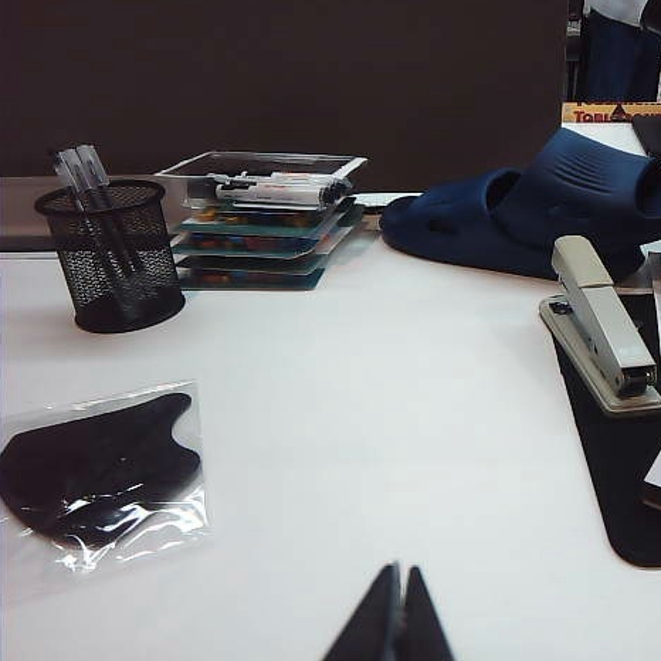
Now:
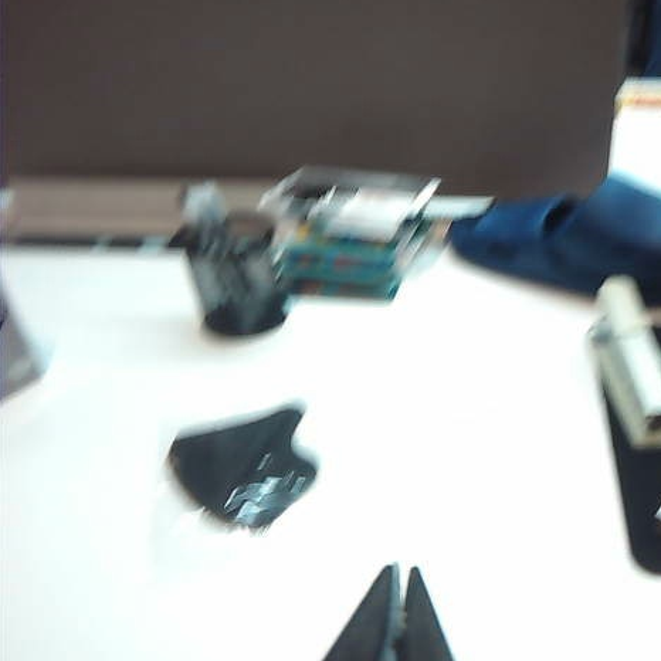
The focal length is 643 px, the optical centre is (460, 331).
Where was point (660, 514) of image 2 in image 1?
[649, 478]
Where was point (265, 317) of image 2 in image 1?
[158, 305]
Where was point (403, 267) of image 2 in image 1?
[328, 251]
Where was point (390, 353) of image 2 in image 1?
[309, 335]
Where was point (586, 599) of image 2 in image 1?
[561, 593]
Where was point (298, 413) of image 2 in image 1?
[187, 397]
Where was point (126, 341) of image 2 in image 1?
out of view
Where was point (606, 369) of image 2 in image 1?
[565, 339]
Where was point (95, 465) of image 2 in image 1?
out of view
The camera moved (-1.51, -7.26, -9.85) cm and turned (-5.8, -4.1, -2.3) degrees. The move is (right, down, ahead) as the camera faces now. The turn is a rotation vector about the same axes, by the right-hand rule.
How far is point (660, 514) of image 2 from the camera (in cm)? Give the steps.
Same point in image 1: (649, 478)
Lens distortion: small
Corrected for the turn = (649, 478) rotated by (5.8, 4.1, 2.3) degrees = (691, 422)
Disparity in y = 422 - 514 = -92 px
Pixels from centre = 422 - 331 = 91 px
Depth = (focal length × move down - pixels from centre × move ahead) / disparity = (643 × (-7.26) - 91 × (-9.85)) / (-92) = (-4668.18 - (-896.35)) / (-92) = -3771.83 / (-92) = 41.0 cm
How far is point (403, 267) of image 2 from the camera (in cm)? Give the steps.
Same point in image 1: (328, 251)
Lens distortion: small
Corrected for the turn = (328, 251) rotated by (5.8, 4.1, 2.3) degrees = (378, 181)
Disparity in y = 181 - 267 = -86 px
Pixels from centre = 181 - 331 = -150 px
Depth = (focal length × move down - pixels from centre × move ahead) / disparity = (643 × (-7.26) - (-150) × (-9.85)) / (-86) = (-4668.18 - 1477.5) / (-86) = -6145.68 / (-86) = 71.5 cm
